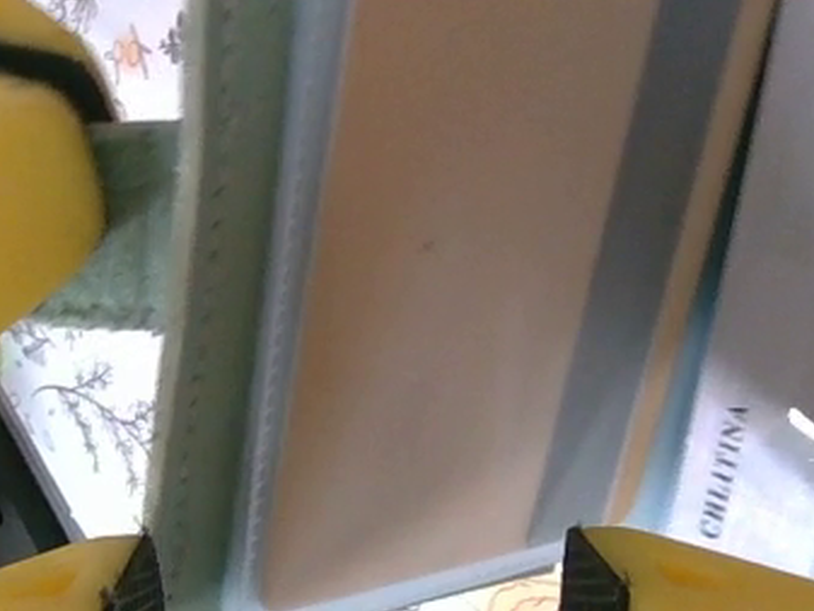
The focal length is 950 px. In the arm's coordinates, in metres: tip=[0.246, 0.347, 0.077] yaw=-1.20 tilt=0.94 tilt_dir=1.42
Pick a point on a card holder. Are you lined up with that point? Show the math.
Card holder: at (204, 68)
Going straight down, the gripper lands at: (364, 573)
Error right in the image ≈ 0.013 m (measured in the arm's xy plane; from this camera angle, the point appears left of the landing spot)
Error up in the image ≈ 0.047 m
Image right, in the arm's axes = (cos(yaw), sin(yaw)) = (cos(-1.20), sin(-1.20)) = (0.362, -0.932)
Image up, in the arm's axes = (-sin(yaw), cos(yaw)) = (0.932, 0.362)
Move = error right * image right + error up * image up = 0.013 * (0.362, -0.932) + 0.047 * (0.932, 0.362) = (0.049, 0.005) m
New position = tip + move = (0.246, 0.347) + (0.049, 0.005) = (0.295, 0.352) m
Length of the move = sqrt(0.049^2 + 0.005^2) = 0.049 m
Lined up (within 0.02 m)? 0.049 >= 0.02, so no
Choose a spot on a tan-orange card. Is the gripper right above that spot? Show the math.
Tan-orange card: at (491, 165)
Going straight down, the gripper lands at: (364, 573)
Error right in the image ≈ 0.014 m
Error up in the image ≈ 0.040 m
Image right, in the arm's axes = (cos(yaw), sin(yaw)) = (cos(-1.20), sin(-1.20)) = (0.362, -0.932)
Image up, in the arm's axes = (-sin(yaw), cos(yaw)) = (0.932, 0.362)
Move = error right * image right + error up * image up = 0.014 * (0.362, -0.932) + 0.040 * (0.932, 0.362) = (0.042, 0.001) m
New position = tip + move = (0.246, 0.347) + (0.042, 0.001) = (0.288, 0.348) m
Length of the move = sqrt(0.042^2 + 0.001^2) = 0.042 m
Lined up (within 0.02 m)? 0.042 >= 0.02, so no
